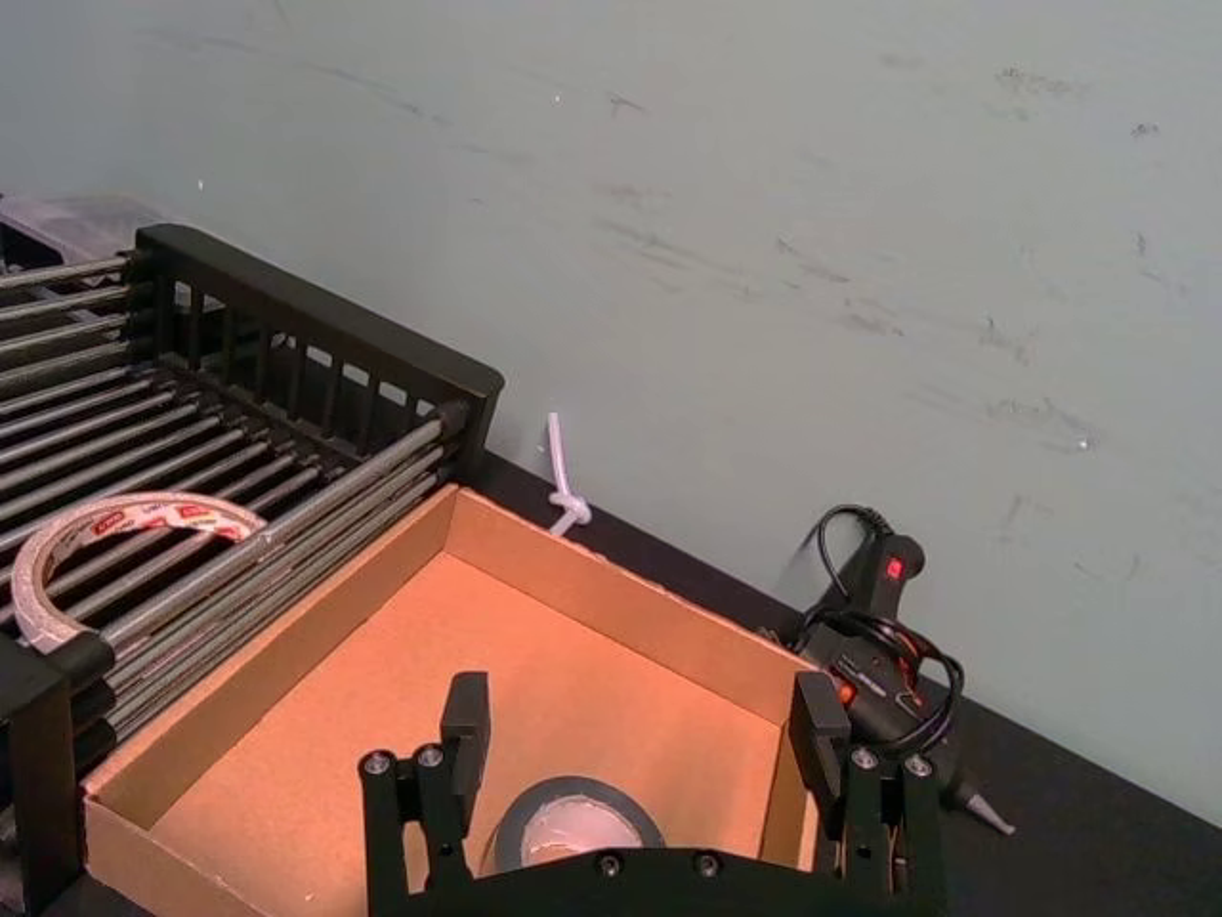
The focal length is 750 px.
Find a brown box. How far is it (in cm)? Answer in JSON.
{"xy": [222, 812], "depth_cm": 24.3}
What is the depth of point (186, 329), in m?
0.426
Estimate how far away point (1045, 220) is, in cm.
33.3
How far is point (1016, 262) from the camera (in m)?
0.344
